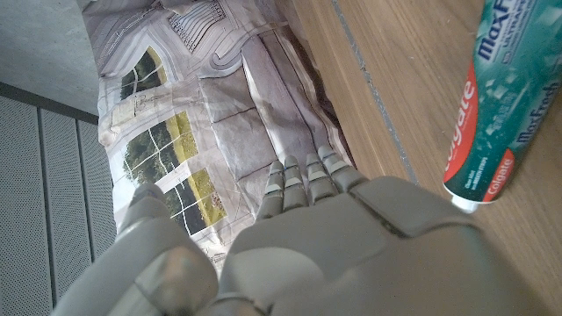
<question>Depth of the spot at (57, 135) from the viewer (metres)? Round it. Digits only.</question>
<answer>1.18</answer>
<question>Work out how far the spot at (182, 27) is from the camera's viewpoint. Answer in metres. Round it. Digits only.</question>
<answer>0.68</answer>
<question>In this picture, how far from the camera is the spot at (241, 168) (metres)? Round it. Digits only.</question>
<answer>0.59</answer>
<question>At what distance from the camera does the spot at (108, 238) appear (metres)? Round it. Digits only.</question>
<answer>1.24</answer>
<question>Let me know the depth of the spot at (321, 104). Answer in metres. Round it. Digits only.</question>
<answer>0.61</answer>
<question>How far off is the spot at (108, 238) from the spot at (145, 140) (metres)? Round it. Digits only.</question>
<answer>1.04</answer>
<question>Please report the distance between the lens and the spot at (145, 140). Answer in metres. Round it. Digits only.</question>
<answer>0.61</answer>
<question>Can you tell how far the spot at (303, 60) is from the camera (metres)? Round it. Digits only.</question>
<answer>0.61</answer>
